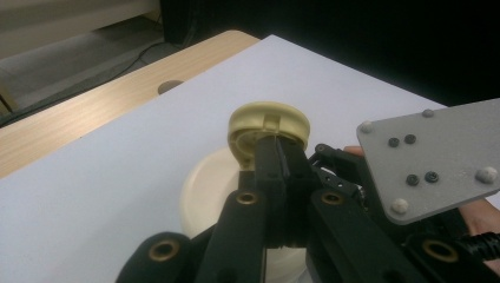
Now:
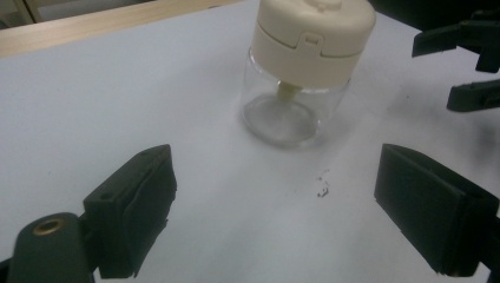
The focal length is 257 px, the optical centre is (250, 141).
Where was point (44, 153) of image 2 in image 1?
out of view
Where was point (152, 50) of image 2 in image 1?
[87, 179]
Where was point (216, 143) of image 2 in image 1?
out of view
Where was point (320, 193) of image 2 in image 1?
out of view
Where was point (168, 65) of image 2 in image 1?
[105, 201]
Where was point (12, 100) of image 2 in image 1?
out of view
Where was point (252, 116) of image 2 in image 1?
out of view
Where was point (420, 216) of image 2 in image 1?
on the gripper
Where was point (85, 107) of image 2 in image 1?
out of view
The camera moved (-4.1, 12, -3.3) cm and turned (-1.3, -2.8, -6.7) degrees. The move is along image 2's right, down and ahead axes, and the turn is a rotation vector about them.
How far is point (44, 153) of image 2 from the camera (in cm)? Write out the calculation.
In image 1: out of view, so can't triangulate
Depth ≈ 19.1 cm
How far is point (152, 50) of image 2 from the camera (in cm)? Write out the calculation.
In image 1: (87, 179)
Lens distortion: small
With the camera's turn undone = (87, 179) rotated by (1.3, 2.8, 6.7) degrees = (102, 154)
Parallax in y = 154 − 50 = 104 px
Pixels from centre = 154 − 141 = 13 px
Depth = (focal length × move down − pixels from centre × move ahead) ÷ parallax = (257 × 12 − 13 × (-3.3)) ÷ 104 = (3084 − (-42.9)) ÷ 104 = 3126.9 ÷ 104 = 30.1 cm
